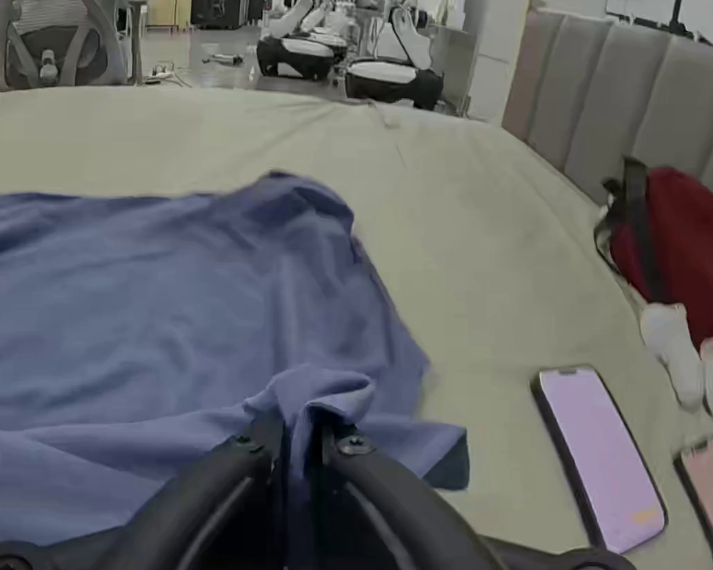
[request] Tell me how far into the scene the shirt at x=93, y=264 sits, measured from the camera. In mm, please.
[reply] 299 mm, roughly.
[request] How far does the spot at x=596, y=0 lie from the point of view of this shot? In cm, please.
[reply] Close to 208.0 cm.
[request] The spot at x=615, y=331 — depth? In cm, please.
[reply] Depth: 37.5 cm.
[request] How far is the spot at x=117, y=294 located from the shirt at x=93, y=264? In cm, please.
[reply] About 5.0 cm.
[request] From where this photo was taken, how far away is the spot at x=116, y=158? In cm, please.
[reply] Somewhere near 47.4 cm.
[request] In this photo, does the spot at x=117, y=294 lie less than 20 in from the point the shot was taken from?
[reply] yes
